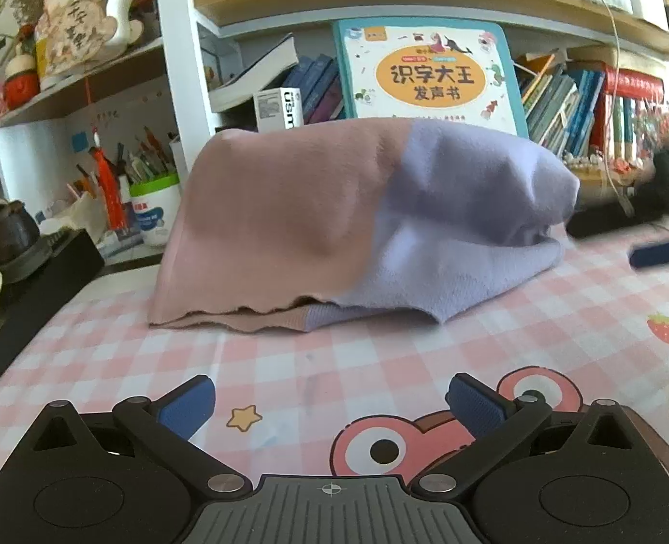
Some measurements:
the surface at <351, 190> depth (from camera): 309 mm.
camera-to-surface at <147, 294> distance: 357 mm.
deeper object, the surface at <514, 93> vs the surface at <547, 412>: The surface at <514, 93>.
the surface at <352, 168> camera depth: 301 mm.
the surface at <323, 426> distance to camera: 175 mm.
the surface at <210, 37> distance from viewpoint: 427 mm.
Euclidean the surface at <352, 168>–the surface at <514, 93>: 294 mm.
